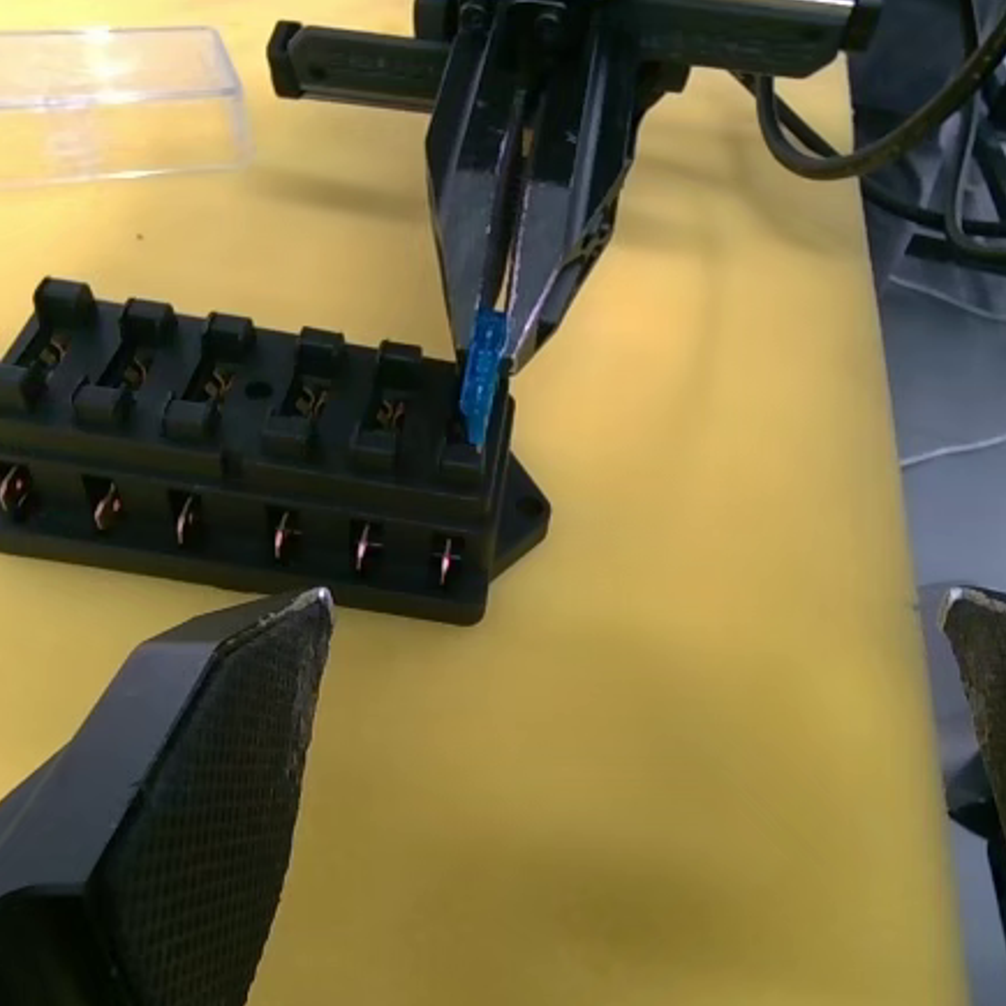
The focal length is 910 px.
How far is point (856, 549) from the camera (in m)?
0.213
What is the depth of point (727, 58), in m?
0.175
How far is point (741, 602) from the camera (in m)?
0.198
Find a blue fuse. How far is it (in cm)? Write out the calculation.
Location: (489, 341)
Edges: (470, 441), (493, 311)
Apparent size = √((493 − 470)² + (441 − 311)²) = 132 px
Real size ≈ 2.2 cm
Depth = focal length × real size / apparent size = 910 × 2.2 / 132 = 15.2 cm
